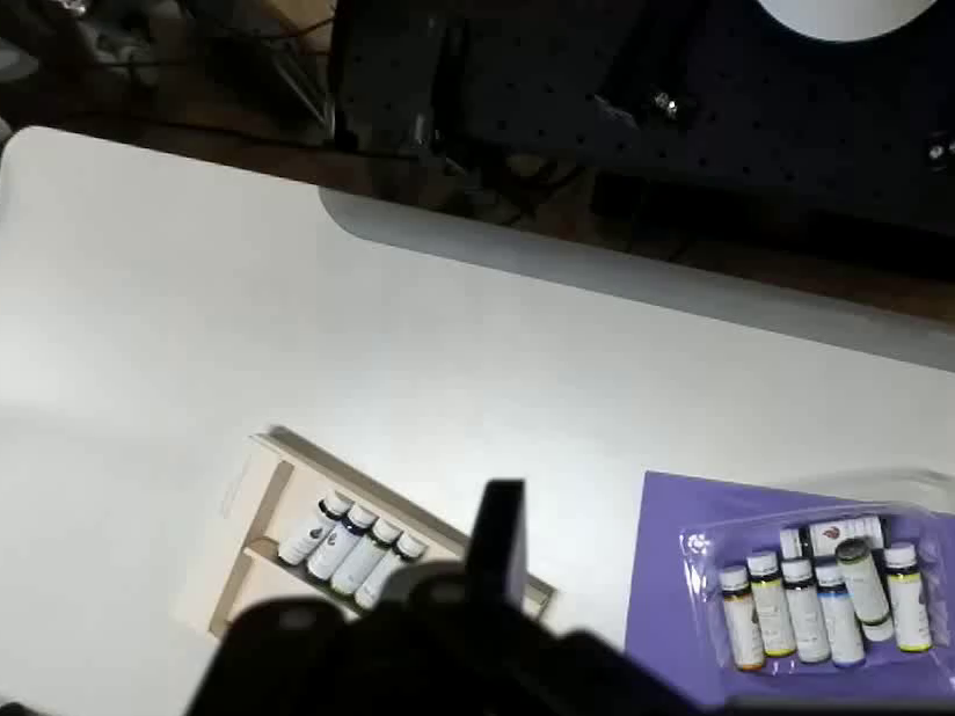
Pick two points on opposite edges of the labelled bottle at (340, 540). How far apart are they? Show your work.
Physical span ≈ 7.6 cm
Endpoints: (312, 576), (367, 508)
Span in pixels = √((367 − 312)² + (576 − 508)²) = 87 px
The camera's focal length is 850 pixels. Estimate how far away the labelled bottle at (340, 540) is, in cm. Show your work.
Depth = focal length × physical span / span in pixels = 850 × 7.6 / 87 = 74.3 cm
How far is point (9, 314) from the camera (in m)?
0.765
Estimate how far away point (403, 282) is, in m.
0.694
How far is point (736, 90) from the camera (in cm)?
62.6
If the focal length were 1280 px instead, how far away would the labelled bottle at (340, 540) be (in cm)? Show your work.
Depth = focal length × physical span / span in pixels = 1280 × 7.6 / 87 = 111.8 cm
